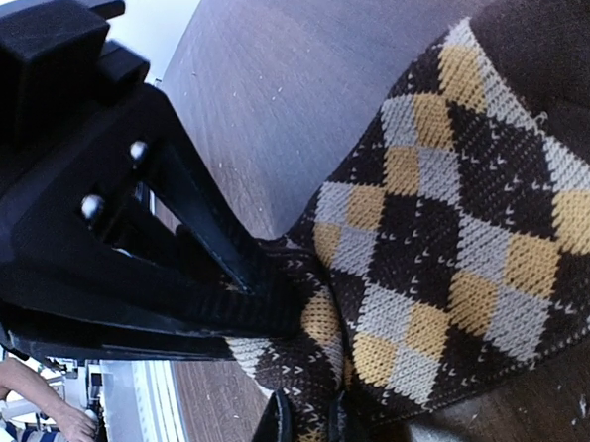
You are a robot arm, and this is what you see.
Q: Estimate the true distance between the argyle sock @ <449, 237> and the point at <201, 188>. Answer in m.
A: 0.062m.
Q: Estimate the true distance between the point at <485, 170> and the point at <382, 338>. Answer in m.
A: 0.044m.
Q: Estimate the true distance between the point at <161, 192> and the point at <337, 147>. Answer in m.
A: 0.061m.
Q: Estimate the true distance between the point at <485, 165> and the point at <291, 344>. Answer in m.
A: 0.063m.
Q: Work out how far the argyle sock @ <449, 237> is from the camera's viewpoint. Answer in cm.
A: 6.6cm.
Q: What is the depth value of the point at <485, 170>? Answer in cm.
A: 6.1cm.
